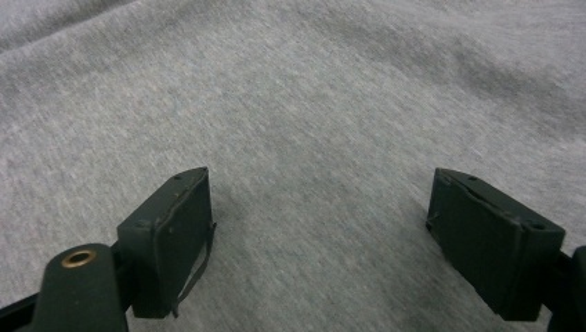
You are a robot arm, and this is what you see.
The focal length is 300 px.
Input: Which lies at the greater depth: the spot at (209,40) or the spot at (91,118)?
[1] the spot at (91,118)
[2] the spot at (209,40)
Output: 2
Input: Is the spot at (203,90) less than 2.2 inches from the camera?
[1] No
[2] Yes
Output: 1
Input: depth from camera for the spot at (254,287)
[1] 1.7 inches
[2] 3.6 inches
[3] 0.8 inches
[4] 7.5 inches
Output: 2
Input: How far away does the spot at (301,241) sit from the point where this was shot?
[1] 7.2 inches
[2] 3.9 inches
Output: 2
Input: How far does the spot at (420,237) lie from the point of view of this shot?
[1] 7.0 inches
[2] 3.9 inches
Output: 2
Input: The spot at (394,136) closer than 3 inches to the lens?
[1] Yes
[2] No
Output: 2
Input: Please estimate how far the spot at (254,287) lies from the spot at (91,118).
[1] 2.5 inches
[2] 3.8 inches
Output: 2
